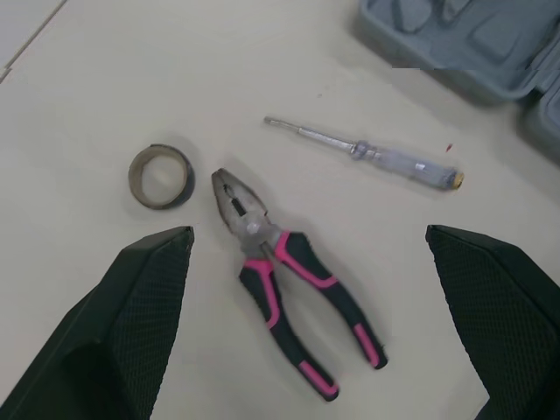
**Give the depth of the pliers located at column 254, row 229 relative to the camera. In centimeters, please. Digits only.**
20.5

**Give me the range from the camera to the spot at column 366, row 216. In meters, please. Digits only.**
0.216

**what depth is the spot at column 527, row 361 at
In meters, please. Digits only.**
0.062

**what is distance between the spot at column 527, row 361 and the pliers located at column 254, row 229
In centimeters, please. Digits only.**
15.6

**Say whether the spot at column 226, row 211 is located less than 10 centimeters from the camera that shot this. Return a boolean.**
false

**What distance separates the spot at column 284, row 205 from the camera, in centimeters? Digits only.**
21.9

